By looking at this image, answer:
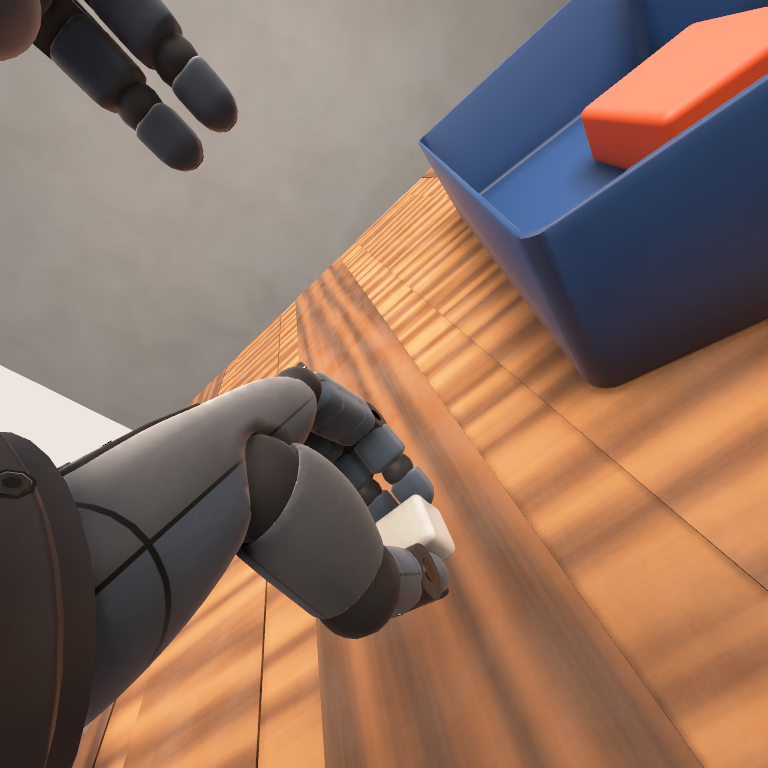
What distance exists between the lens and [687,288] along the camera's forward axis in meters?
0.170

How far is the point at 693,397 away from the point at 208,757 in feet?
1.353

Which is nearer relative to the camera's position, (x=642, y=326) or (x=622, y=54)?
(x=642, y=326)

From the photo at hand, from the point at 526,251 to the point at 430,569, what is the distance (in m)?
0.149

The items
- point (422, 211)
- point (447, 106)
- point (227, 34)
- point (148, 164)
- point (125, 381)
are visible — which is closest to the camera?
point (422, 211)

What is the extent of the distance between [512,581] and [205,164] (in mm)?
2738

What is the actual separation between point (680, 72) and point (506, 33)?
9.235ft

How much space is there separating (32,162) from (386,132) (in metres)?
2.137

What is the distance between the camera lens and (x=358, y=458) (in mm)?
151

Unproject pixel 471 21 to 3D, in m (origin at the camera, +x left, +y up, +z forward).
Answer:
(-0.551, 2.284, 2.076)

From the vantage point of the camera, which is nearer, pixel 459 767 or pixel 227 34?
pixel 459 767

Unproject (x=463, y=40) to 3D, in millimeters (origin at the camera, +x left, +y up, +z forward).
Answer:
(-510, 2203, 2113)

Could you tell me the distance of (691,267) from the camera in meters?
0.162

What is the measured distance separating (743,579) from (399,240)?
2.221 ft

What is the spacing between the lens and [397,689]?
0.633 feet

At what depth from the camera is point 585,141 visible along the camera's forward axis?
0.430m

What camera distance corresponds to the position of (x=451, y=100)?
2257 mm

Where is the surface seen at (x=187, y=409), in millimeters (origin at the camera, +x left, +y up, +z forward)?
(49, -6, 81)

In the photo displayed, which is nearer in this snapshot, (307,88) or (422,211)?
(422,211)

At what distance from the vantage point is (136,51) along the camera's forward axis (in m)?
0.100

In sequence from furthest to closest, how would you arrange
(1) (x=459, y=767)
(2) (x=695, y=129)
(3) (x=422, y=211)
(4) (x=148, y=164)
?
(4) (x=148, y=164) → (3) (x=422, y=211) → (1) (x=459, y=767) → (2) (x=695, y=129)

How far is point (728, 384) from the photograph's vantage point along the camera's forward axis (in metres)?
0.179

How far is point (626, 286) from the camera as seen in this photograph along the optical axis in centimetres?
16.8
